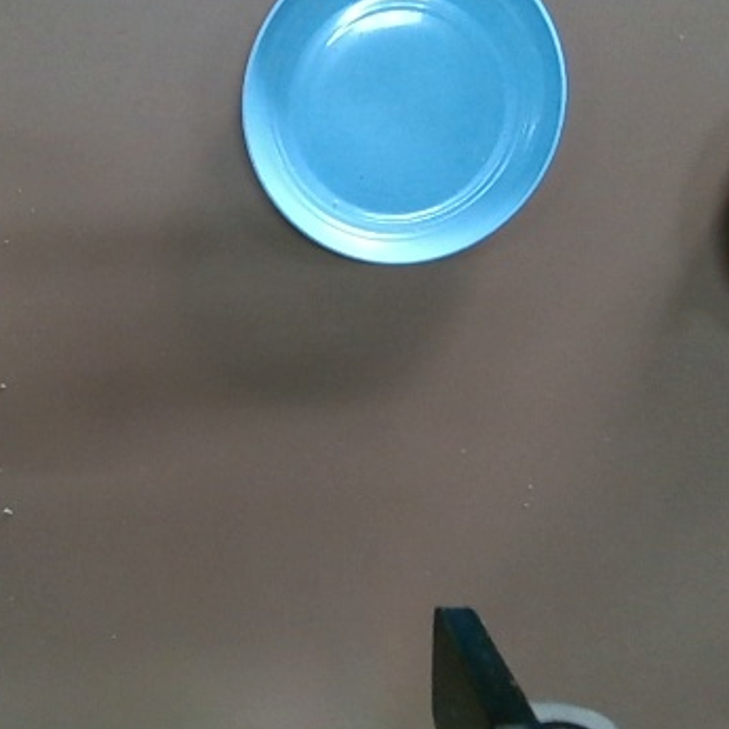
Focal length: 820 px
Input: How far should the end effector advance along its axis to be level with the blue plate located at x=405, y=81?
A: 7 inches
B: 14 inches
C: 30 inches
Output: B
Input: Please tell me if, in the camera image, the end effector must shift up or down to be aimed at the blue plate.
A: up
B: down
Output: A
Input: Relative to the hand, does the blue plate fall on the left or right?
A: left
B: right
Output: B
